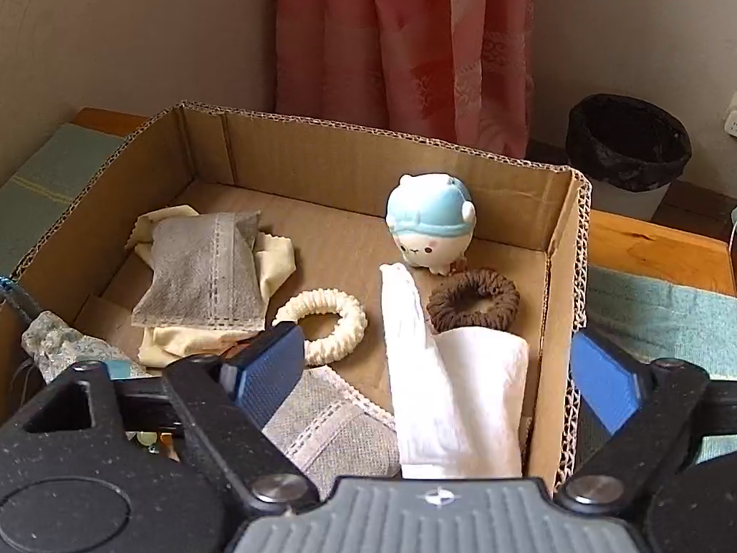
**Question:** Tell me how far into the scene the cardboard box sits, measured from the camera. [cm] A rough figure will do. Format: JSON
**Answer:** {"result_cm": 32}

**Question:** Find the true width of the blue-capped plush toy. [cm] A rough figure will do. Format: JSON
**Answer:** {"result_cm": 5}

**Question:** distance from the cardboard box at (319, 182) to the blue-capped plush toy at (430, 218), in cm? A rough figure will do. Format: JSON
**Answer:** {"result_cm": 9}

